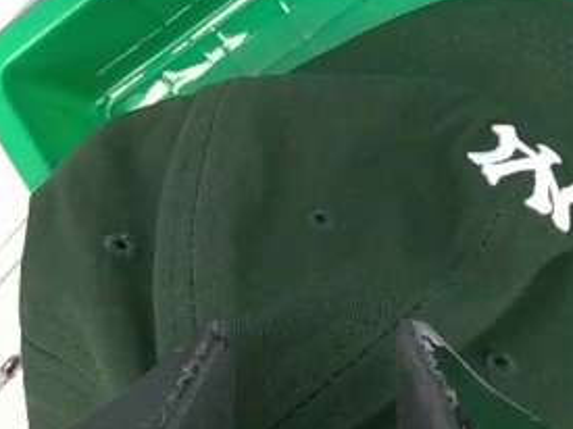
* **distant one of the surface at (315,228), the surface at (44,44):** the surface at (44,44)
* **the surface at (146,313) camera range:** 16.4 centimetres
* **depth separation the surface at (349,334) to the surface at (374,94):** 4.4 centimetres
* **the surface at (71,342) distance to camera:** 17.0 centimetres
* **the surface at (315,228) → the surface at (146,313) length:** 3.9 centimetres
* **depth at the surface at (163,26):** 31.7 centimetres
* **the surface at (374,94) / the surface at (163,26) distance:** 14.1 centimetres
